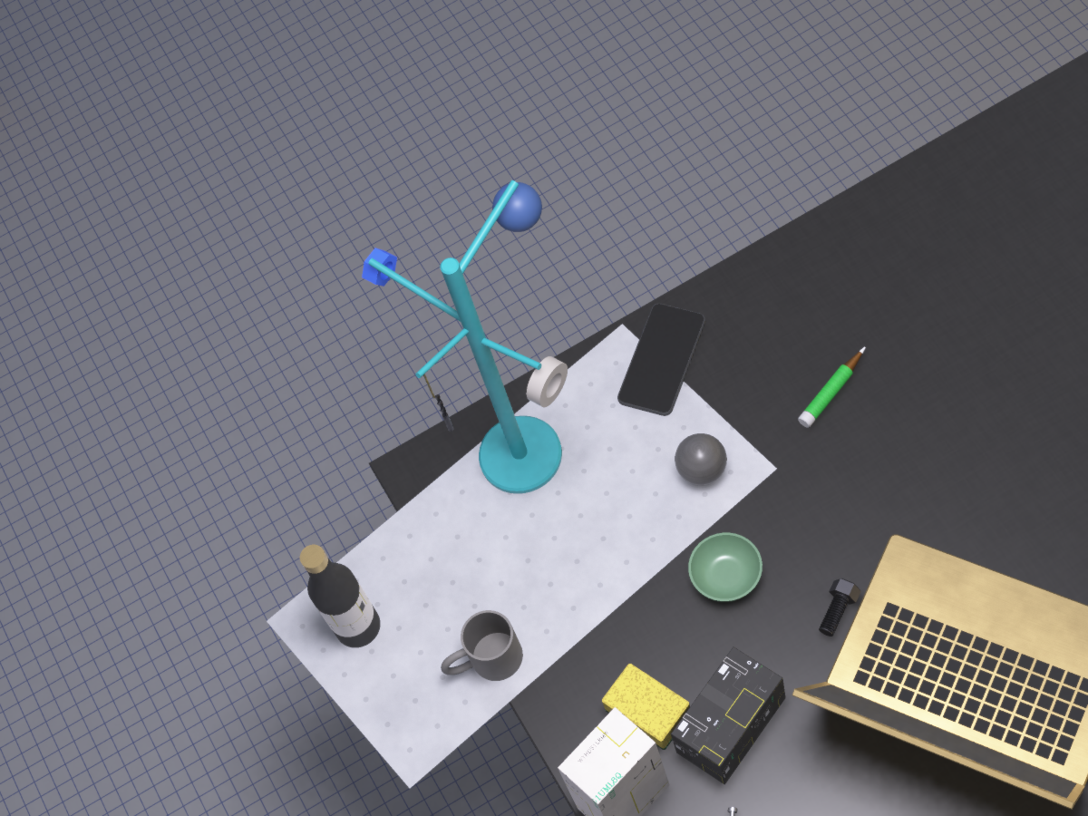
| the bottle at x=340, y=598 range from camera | 2.45 metres |
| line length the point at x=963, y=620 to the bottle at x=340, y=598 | 0.76 metres |
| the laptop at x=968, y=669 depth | 2.43 metres |
